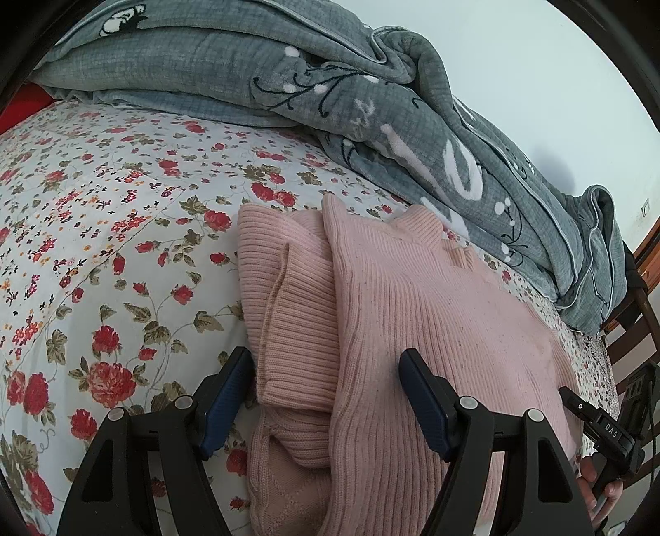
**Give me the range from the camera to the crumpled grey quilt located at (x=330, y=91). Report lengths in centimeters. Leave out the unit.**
22.6

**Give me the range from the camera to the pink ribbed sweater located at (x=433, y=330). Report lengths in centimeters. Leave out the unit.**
13.2

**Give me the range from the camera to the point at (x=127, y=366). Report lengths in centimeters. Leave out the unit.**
7.7

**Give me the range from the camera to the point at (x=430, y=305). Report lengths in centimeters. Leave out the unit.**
14.6

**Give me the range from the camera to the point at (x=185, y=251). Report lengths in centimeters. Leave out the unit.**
12.6

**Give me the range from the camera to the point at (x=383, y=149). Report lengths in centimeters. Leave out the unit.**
27.8

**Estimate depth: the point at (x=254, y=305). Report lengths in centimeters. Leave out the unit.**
11.1

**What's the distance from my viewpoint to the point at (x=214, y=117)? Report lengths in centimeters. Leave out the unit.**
25.2

